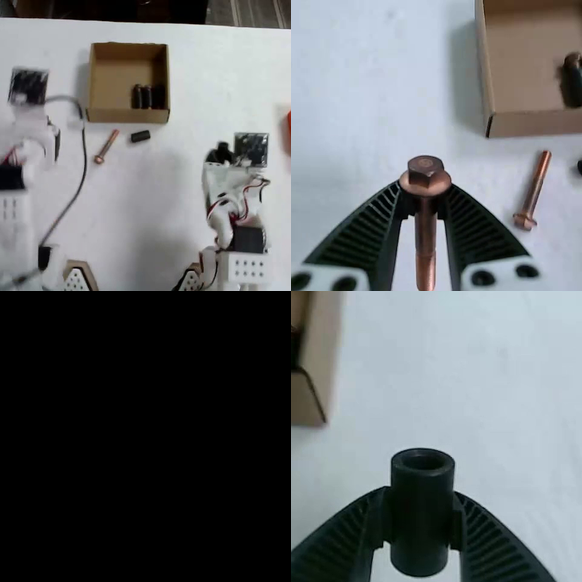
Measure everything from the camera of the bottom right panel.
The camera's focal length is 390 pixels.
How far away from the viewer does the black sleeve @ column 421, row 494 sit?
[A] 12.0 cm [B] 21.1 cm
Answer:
A
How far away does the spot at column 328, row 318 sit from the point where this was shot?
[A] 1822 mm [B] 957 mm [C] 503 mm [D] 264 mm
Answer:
D
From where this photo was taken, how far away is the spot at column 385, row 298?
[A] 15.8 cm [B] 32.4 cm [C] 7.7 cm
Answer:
B
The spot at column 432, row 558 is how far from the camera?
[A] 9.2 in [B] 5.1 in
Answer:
B
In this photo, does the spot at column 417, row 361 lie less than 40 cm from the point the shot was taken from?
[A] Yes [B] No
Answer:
A
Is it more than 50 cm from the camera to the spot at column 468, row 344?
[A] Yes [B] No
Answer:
B
